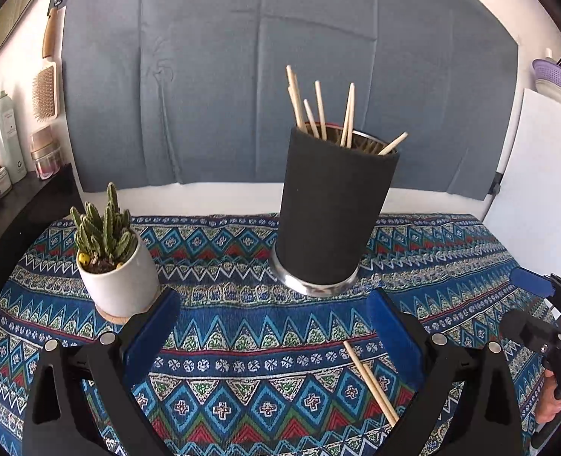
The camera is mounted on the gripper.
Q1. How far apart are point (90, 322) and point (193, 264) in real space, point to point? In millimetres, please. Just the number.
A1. 146

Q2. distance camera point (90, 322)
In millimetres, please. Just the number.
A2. 168

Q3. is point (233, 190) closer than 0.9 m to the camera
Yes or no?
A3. Yes

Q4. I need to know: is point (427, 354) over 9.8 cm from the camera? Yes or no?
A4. No

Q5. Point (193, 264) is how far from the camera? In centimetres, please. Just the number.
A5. 26.4

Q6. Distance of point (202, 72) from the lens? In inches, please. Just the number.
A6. 11.4

